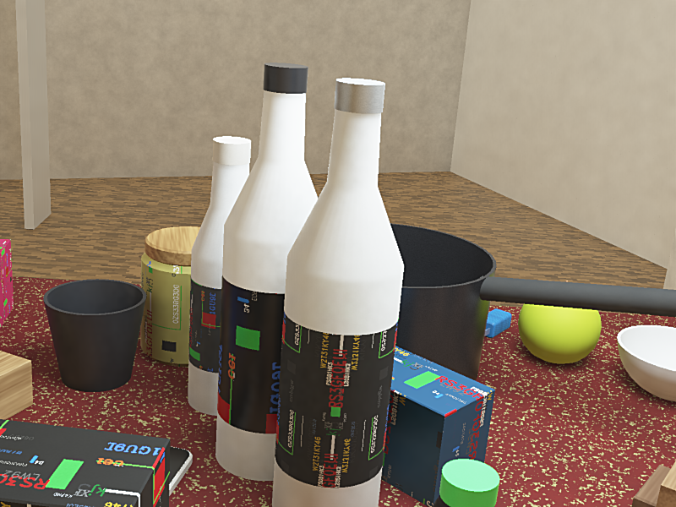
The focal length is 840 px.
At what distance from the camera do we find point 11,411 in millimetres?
681

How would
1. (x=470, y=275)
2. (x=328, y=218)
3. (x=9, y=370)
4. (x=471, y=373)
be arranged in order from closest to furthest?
(x=328, y=218) < (x=9, y=370) < (x=471, y=373) < (x=470, y=275)

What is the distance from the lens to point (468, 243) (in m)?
0.856

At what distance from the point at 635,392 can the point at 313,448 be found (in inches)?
16.05

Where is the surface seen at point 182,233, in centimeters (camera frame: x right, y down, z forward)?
(-14.9, -1.9, 80.5)

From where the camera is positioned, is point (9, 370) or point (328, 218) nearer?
point (328, 218)

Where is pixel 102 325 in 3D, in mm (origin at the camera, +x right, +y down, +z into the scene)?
(-198, 61, 703)

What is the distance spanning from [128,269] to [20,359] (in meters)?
2.132

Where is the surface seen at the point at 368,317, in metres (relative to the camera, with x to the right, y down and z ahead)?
(0.019, 0.040, 0.519)

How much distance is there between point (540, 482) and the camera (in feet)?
2.133

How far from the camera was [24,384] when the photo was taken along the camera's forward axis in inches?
27.12

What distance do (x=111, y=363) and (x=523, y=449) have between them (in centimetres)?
35.8

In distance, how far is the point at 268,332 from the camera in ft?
1.923

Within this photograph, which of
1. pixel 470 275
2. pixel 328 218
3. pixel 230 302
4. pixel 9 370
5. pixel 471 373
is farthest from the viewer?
pixel 470 275

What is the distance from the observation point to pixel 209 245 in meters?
0.670

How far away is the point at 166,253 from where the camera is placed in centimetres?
75.7

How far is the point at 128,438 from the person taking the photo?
37.5 cm

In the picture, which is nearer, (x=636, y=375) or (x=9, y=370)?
(x=9, y=370)

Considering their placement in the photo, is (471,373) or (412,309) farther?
(471,373)

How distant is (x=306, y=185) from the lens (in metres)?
0.580

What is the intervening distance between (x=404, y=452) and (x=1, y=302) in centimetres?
45.9

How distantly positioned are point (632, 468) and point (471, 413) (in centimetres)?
17.1

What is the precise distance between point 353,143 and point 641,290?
0.309m
